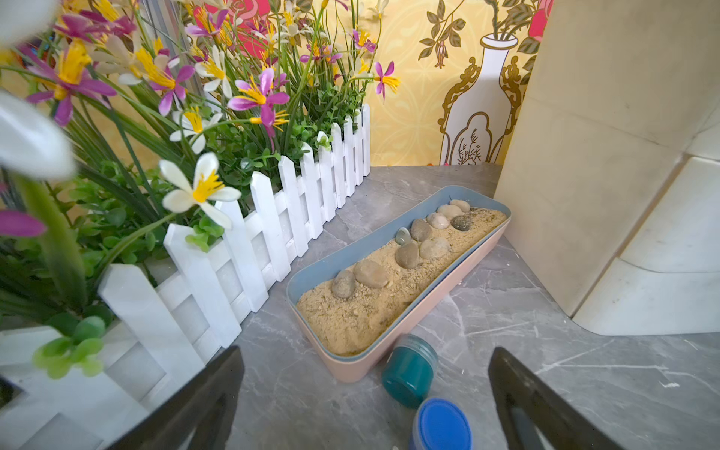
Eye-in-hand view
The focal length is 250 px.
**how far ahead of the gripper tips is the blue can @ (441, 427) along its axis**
Roughly 0.7 inches

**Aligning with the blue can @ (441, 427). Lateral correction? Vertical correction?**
Right by 1.8 inches / down by 3.2 inches

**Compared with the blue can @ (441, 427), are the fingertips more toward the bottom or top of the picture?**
Top

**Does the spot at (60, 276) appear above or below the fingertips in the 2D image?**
Above

